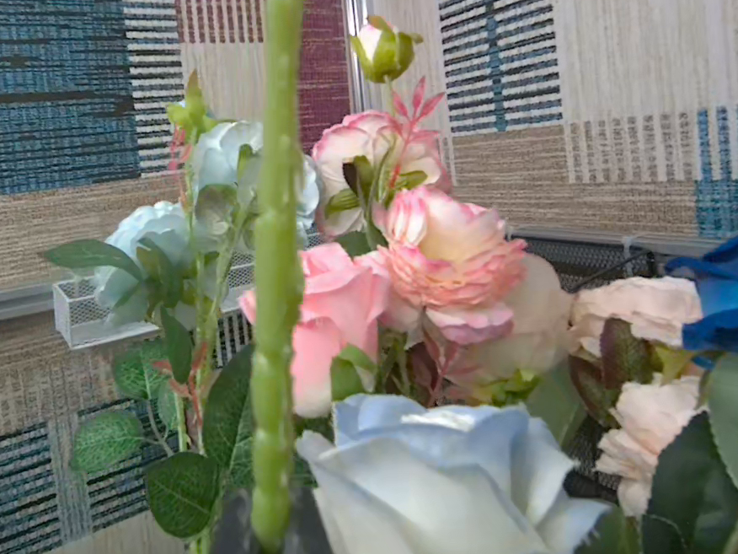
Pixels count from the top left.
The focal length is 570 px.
How far off is the surface at (655, 254) from whoever took this picture?
Answer:
586 mm
What's the length of the vector from the surface at (733, 543) to the surface at (173, 250)?
Answer:
239 mm
Figure out whether the surface at (498, 472) or the surface at (733, 543) is nearer the camera.
Answer:
the surface at (498, 472)
what depth is the surface at (371, 194) at
Answer:
265 mm
